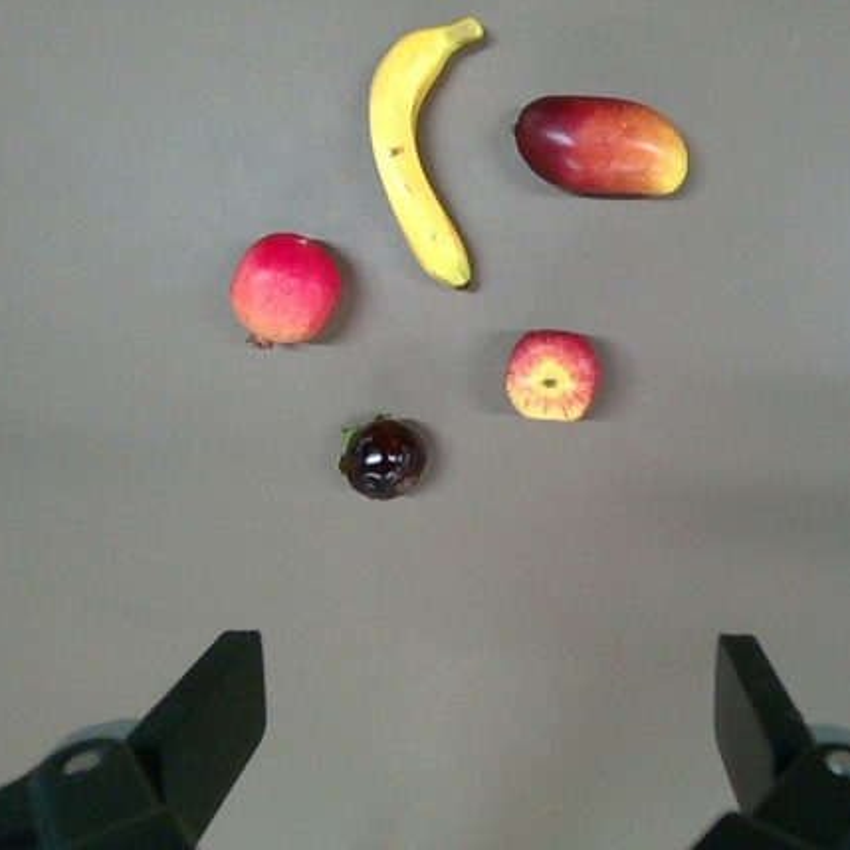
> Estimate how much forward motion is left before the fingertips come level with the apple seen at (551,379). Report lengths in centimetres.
37.0 centimetres
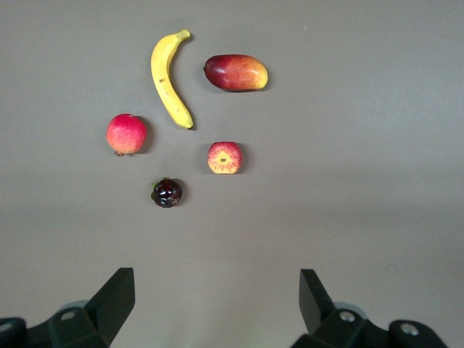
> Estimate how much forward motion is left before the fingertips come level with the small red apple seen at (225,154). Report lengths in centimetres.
37.6 centimetres
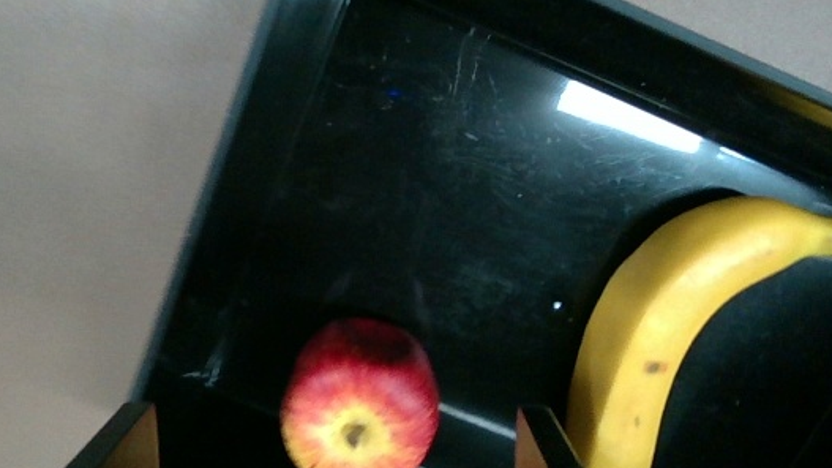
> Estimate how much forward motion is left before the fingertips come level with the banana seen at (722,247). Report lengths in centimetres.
10.1 centimetres
